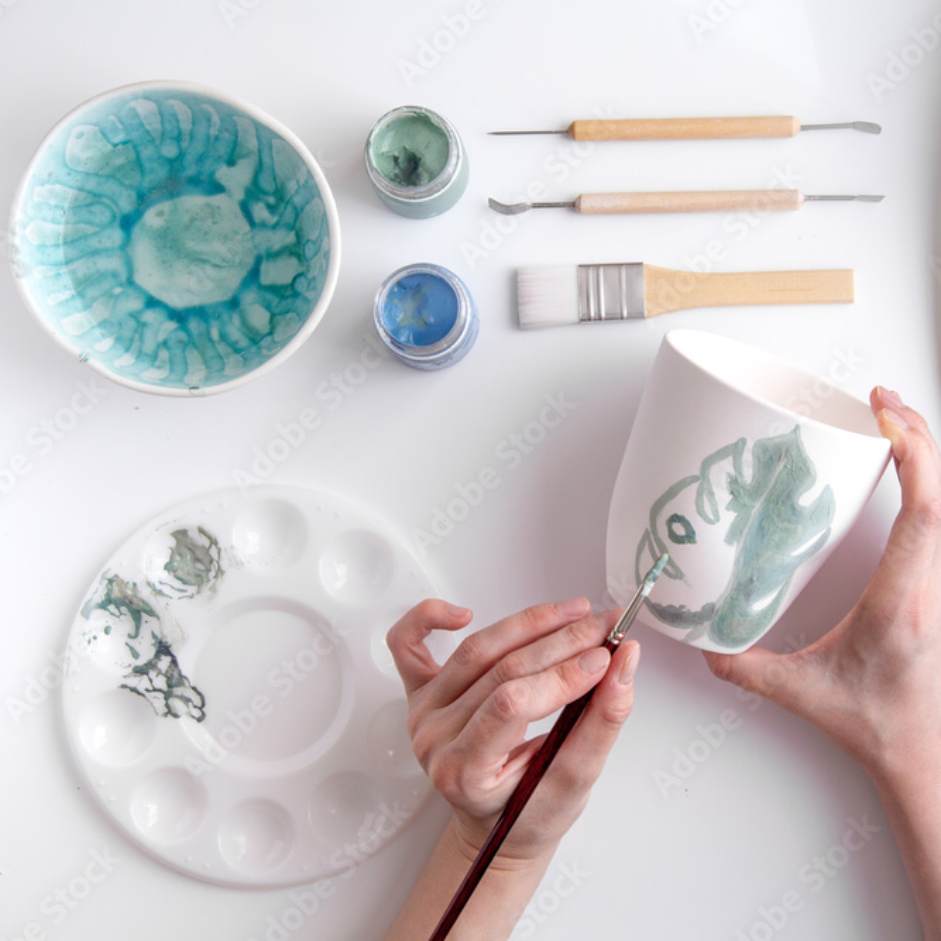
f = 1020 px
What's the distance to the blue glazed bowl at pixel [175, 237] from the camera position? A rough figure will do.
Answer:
Approximately 441 mm
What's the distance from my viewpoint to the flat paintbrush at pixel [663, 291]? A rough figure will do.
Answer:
Approximately 444 mm
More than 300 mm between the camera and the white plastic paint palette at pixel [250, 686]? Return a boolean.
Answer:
True
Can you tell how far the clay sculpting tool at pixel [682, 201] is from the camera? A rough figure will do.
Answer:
Approximately 447 mm
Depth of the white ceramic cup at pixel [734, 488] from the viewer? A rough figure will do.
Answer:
Approximately 362 mm
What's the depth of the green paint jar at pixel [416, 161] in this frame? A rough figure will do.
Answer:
Approximately 436 mm
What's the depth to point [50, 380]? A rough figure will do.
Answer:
Approximately 448 mm
